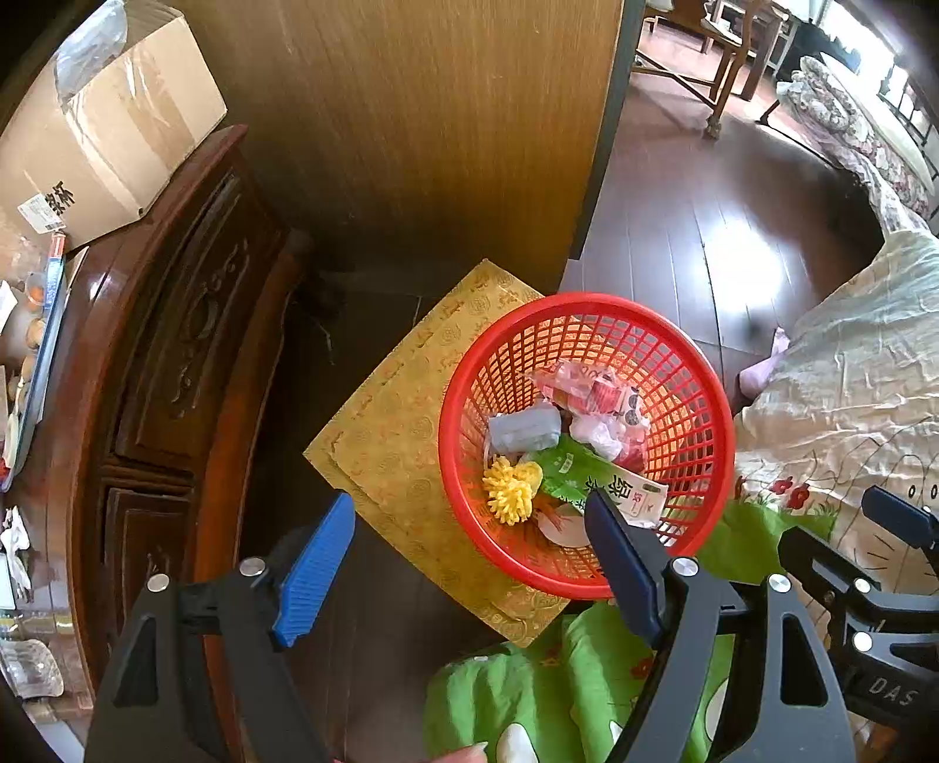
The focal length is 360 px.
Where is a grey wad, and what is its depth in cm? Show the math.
Location: (526, 428)
Opposite edges: (487, 440), (561, 418)
Apparent size = √((561 - 487)² + (440 - 418)²) = 77 px
Real size ≈ 7.0 cm
Distance from the camera = focal length × real size / apparent size = 360 × 7.0 / 77 = 32.7 cm
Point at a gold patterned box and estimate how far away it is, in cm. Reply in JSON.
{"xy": [392, 434], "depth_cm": 42.0}
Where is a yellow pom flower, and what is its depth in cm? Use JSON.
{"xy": [510, 490], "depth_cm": 27.8}
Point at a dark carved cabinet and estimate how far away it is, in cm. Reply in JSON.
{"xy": [176, 353], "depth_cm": 27.7}
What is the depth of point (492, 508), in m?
0.274
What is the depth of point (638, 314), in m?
0.249
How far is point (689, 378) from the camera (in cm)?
24.7
